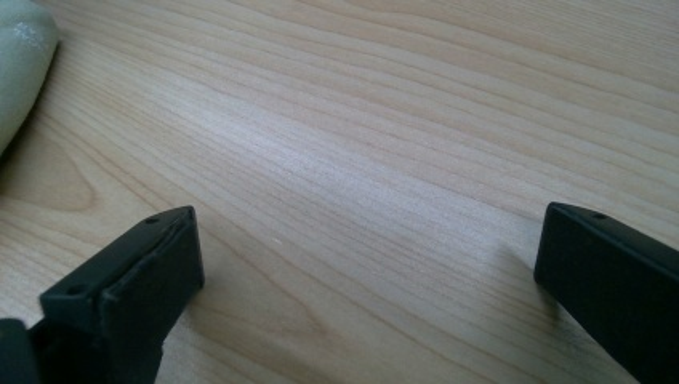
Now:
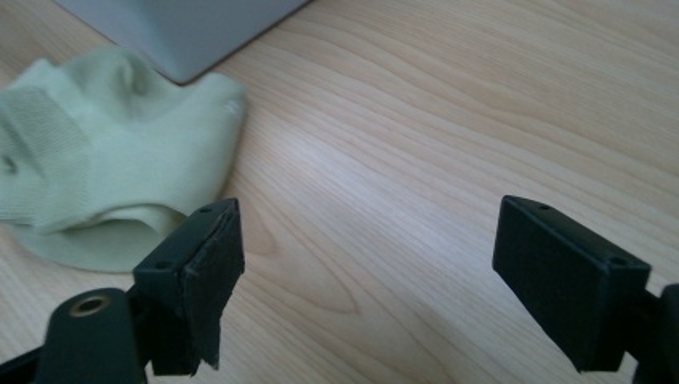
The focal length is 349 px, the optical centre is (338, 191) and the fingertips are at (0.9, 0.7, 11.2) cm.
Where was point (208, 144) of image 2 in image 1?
out of view
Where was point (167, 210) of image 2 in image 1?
out of view
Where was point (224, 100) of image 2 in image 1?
[7, 20]
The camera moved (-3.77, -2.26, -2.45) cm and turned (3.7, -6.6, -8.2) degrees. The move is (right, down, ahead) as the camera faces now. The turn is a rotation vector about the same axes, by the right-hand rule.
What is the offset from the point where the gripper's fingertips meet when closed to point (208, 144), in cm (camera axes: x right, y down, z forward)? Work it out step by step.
In image 1: out of view, so can't triangulate
Estimated depth: about 14.6 cm
Right of the camera = (x - centre x) * depth / focal length = (208 - 338) * 14.6 / 349 = -5.4 cm
Down from the camera = (y - centre y) * depth / focal length = (144 - 191) * 14.6 / 349 = -2.0 cm
Offset = (right, down, depth) - fingertips = (-5.4, -2.0, 14.6) - (0.9, 0.7, 11.2) = (-6.3, -2.7, 3.4) cm
Between the fingers? no
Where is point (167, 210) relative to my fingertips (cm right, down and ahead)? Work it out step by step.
In image 1: out of view, so can't triangulate
Estimated depth: about 13.1 cm
Right of the camera = (x - centre x) * depth / focal length = (167 - 338) * 13.1 / 349 = -6.4 cm
Down from the camera = (y - centre y) * depth / focal length = (210 - 191) * 13.1 / 349 = 0.7 cm
Offset = (right, down, depth) - fingertips = (-6.4, 0.7, 13.1) - (0.9, 0.7, 11.2) = (-7.3, 0.0, 1.9) cm
Between the fingers? no
